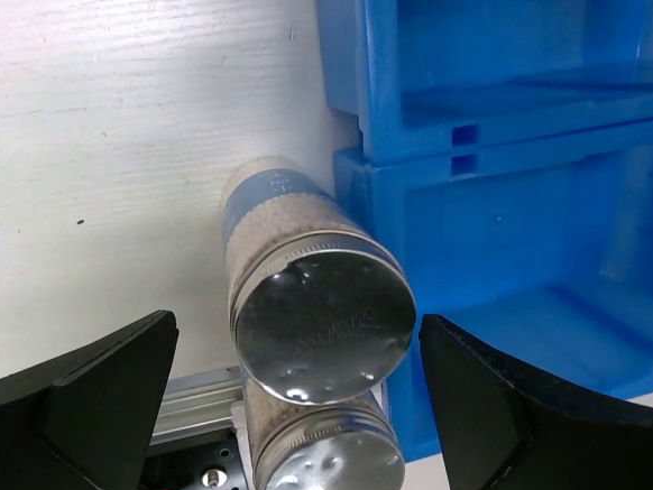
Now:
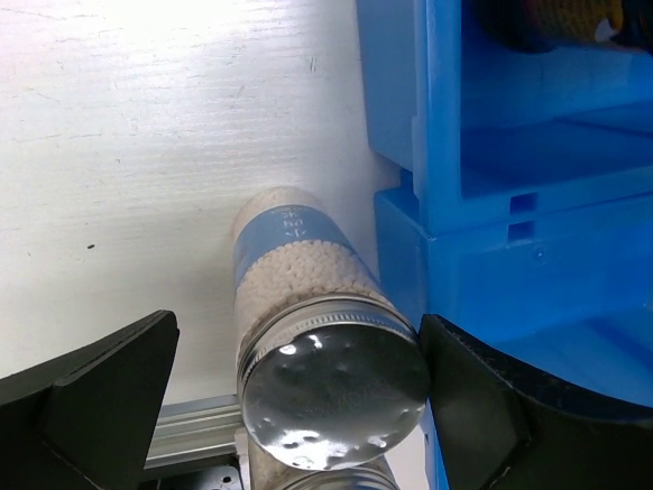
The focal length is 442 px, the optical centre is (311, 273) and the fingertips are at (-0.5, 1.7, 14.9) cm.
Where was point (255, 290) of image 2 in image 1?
[244, 238]
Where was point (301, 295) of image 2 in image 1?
[289, 234]
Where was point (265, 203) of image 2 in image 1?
[251, 170]
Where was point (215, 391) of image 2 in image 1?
[211, 365]
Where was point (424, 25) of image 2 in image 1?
out of view
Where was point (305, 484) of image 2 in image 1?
[300, 425]
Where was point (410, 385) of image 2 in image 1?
[396, 314]
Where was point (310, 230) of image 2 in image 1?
[295, 185]
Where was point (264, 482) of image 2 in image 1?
[260, 430]
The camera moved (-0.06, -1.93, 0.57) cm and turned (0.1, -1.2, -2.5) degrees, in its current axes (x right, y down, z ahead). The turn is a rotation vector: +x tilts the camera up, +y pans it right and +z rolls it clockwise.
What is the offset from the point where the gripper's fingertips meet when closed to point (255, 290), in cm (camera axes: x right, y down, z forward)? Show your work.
Same point in image 1: (244, 238)
Lens distortion: small
Corrected for the turn = (244, 238) rotated by (-0.1, 1.2, 2.5) degrees = (255, 236)
Parallax in y = 236 - 290 = -54 px
Pixels from centre = 236 - 273 = -37 px
Depth = (focal length × move down - pixels from centre × move ahead) / parallax = (442 × (-1.93) - (-37) × 0.57) / (-54) = (-853.06 - (-21.09)) / (-54) = -831.97 / (-54) = 15.4 cm
Right of the camera = (x - centre x) × depth / focal length = (255 - 311) × 15.4 / 442 = -2.0 cm
Down from the camera = (y - centre y) × depth / focal length = (290 - 273) × 15.4 / 442 = 0.6 cm
Offset = (right, down, depth) - fingertips = (-2.0, 0.6, 15.4) - (-0.5, 1.7, 14.9) = (-1.5, -1.1, 0.5) cm
Between the fingers? maybe
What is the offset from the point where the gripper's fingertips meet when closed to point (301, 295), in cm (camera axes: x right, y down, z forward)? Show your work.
Same point in image 1: (289, 234)
Lens distortion: small
Corrected for the turn = (289, 234) rotated by (-0.1, 1.2, 2.5) degrees = (300, 234)
Parallax in y = 234 - 295 = -61 px
Pixels from centre = 234 - 273 = -39 px
Depth = (focal length × move down - pixels from centre × move ahead) / parallax = (442 × (-1.93) - (-39) × 0.57) / (-61) = (-853.06 - (-22.23)) / (-61) = -830.83 / (-61) = 13.6 cm
Right of the camera = (x - centre x) × depth / focal length = (301 - 311) × 13.6 / 442 = -0.3 cm
Down from the camera = (y - centre y) × depth / focal length = (295 - 273) × 13.6 / 442 = 0.7 cm
Offset = (right, down, depth) - fingertips = (-0.3, 0.7, 13.6) - (-0.5, 1.7, 14.9) = (0.2, -1.0, -1.3) cm
Between the fingers? maybe
